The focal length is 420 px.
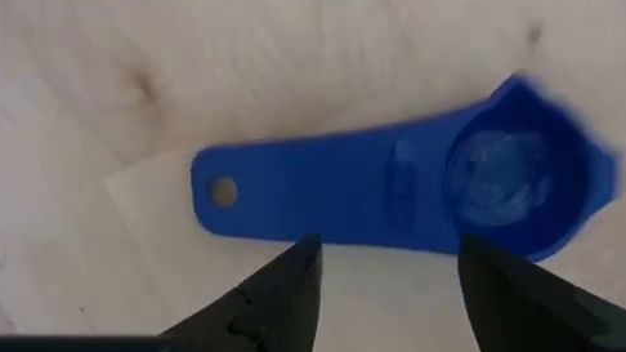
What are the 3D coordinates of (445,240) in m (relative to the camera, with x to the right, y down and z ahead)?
(0.039, 0.019, 0.120)

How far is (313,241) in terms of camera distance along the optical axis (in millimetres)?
99

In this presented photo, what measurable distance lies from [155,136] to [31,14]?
0.05 meters

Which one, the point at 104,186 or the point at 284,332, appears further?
the point at 104,186

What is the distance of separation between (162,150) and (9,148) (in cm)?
4.5

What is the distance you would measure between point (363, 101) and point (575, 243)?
98 millimetres

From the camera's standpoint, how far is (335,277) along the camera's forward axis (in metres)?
0.15

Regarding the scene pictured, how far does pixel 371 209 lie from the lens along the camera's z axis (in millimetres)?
121

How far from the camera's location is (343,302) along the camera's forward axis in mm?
148

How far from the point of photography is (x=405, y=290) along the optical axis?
0.15m

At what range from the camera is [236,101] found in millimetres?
136

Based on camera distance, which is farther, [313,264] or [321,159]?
[321,159]

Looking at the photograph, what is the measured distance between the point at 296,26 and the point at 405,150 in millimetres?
53

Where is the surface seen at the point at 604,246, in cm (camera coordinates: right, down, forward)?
(11.3, 2.7, 15.2)

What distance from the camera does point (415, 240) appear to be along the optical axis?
0.12m

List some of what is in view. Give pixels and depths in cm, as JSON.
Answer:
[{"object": "small blue cup", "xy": [501, 185], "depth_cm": 12.9}]

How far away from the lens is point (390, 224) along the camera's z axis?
0.12 meters

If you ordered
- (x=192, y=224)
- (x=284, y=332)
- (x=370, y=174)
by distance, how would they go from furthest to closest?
(x=192, y=224)
(x=370, y=174)
(x=284, y=332)
